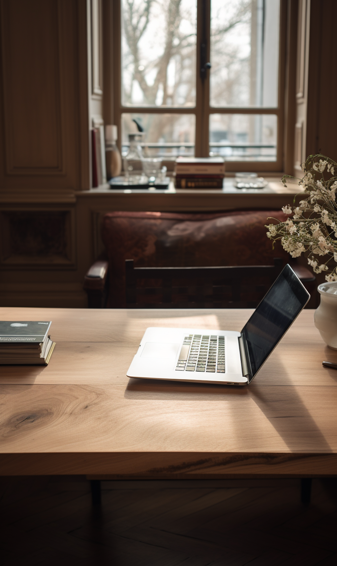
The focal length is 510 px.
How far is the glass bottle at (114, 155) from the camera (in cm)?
301.6
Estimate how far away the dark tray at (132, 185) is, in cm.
276.6
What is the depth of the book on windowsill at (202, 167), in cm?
278.7
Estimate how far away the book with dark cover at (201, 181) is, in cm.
279.3
